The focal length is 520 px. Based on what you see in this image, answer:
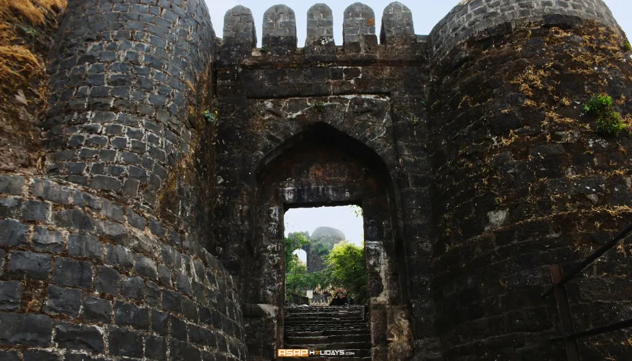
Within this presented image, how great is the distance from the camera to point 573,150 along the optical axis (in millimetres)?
6250

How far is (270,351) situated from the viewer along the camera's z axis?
22.5 ft

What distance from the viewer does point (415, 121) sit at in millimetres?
8211

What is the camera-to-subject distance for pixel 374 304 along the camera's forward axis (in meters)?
7.39

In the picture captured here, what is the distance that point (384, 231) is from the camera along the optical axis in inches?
313

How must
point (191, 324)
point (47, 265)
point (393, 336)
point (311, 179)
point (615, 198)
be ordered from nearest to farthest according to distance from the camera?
point (47, 265)
point (191, 324)
point (615, 198)
point (393, 336)
point (311, 179)

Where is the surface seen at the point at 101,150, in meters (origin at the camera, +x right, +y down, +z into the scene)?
(-2.52, -0.35, 6.13)

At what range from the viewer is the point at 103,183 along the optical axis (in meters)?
5.92

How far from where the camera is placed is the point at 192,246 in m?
5.09

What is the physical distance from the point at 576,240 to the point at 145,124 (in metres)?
5.18

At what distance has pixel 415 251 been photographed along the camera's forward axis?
730 cm

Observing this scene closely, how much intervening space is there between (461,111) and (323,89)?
2.29 metres

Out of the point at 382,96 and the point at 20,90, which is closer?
the point at 20,90

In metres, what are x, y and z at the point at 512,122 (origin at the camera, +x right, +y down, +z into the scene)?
(2.50, -0.74, 6.67)

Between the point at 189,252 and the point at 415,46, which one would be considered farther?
the point at 415,46

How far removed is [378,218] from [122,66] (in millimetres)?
4223

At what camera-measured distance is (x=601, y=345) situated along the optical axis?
504 cm

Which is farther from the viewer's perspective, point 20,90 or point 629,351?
point 20,90

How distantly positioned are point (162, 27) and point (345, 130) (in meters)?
3.06

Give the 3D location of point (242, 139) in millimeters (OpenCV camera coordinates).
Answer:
(-1136, -637, 8109)

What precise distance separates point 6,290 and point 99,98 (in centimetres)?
375

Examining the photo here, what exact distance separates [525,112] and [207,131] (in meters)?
4.43

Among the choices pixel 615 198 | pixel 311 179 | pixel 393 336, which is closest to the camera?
pixel 615 198
